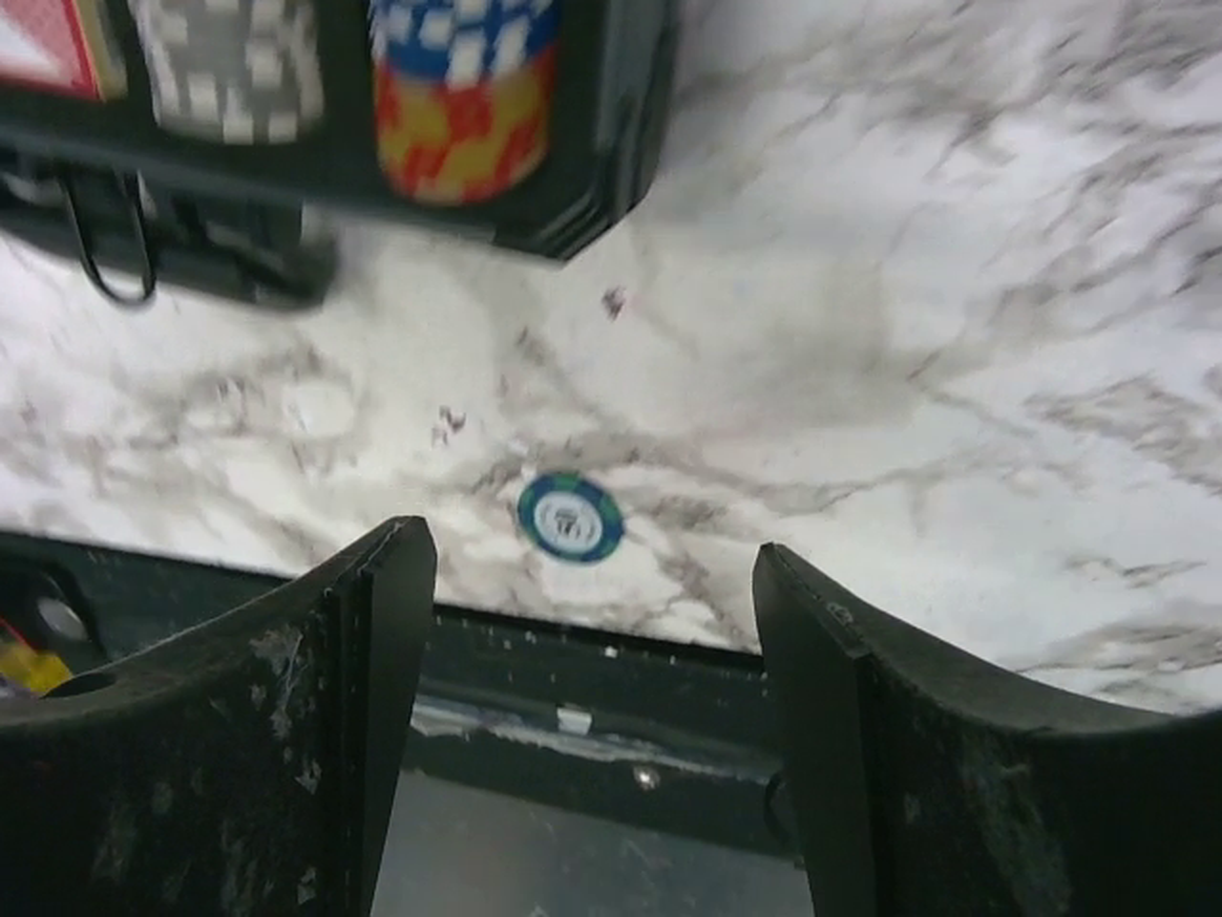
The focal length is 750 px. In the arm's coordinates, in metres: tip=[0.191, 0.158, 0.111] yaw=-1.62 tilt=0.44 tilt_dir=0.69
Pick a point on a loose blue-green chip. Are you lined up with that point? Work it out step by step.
Loose blue-green chip: pixel (569, 516)
Spot straight below the gripper: (697, 363)
Error right in the picture: about -0.045 m
Error up in the picture: about -0.066 m
Picture right, in the arm's axes = (cos(yaw), sin(yaw)) = (cos(-1.62), sin(-1.62)) = (-0.049, -0.999)
Picture up, in the arm's axes = (-sin(yaw), cos(yaw)) = (0.999, -0.049)
Move = error right * picture right + error up * picture up = -0.045 * (-0.049, -0.999) + (-0.066) * (0.999, -0.049) = (-0.064, 0.048) m
Goal = tip + move = (0.191, 0.158) + (-0.064, 0.048) = (0.127, 0.206) m
Distance to move = sqrt((-0.064)^2 + 0.048^2) = 0.080 m
Lined up (within 0.02 m)? 0.080 >= 0.02, so no
